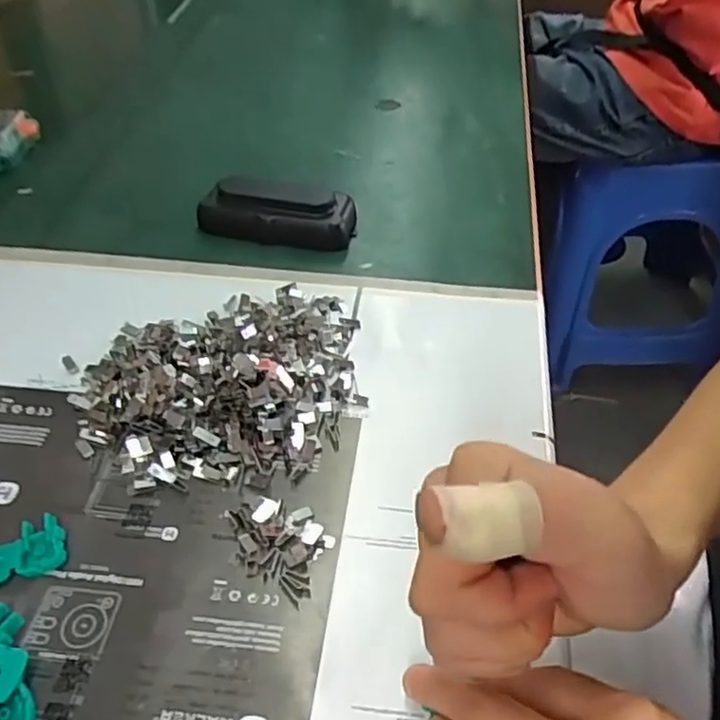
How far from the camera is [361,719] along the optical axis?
0.845 ft

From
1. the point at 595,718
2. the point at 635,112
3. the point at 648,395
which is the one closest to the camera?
the point at 595,718

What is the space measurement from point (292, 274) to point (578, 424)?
101.8 cm

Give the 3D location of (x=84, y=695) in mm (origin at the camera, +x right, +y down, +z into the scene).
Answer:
(-110, 134, 267)

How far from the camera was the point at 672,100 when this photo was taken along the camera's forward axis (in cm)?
94.4

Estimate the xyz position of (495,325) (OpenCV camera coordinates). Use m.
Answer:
(0.085, -0.022, 0.419)

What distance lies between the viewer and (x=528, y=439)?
1.157ft

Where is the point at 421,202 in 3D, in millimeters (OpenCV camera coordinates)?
(47, -120, 513)

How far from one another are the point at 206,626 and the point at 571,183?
0.986m

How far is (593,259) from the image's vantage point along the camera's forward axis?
1.143 metres

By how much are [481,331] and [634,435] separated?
103.5cm

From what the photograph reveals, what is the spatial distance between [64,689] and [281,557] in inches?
3.91

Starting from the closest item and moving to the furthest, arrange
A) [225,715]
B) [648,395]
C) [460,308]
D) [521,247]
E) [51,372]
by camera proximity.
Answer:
1. [225,715]
2. [51,372]
3. [460,308]
4. [521,247]
5. [648,395]

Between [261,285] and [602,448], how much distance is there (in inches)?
42.51

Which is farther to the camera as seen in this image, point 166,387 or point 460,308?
point 460,308

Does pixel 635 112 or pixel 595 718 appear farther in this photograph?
pixel 635 112

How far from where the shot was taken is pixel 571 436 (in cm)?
133.5

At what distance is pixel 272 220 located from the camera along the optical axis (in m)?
0.469

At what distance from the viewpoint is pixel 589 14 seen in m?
1.075

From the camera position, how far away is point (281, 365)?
37.5 cm

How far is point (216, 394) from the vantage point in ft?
1.181

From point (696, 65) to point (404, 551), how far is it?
0.857m

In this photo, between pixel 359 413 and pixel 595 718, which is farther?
pixel 359 413
